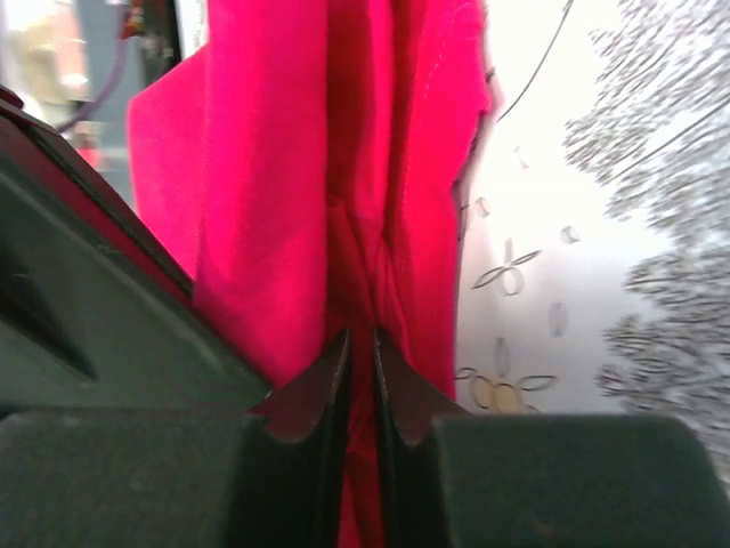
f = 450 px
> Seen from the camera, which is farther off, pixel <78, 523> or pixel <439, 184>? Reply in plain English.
It would be pixel <439, 184>.
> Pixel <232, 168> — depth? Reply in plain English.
Somewhere near 0.099 meters.
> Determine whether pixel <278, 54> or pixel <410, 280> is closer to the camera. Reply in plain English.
It looks like pixel <278, 54> is nearer.
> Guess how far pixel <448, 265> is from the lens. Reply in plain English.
About 0.121 meters.
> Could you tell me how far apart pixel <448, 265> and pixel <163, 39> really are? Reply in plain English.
Somewhere around 0.305 meters.
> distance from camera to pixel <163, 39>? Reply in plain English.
I'd estimate 0.315 meters.
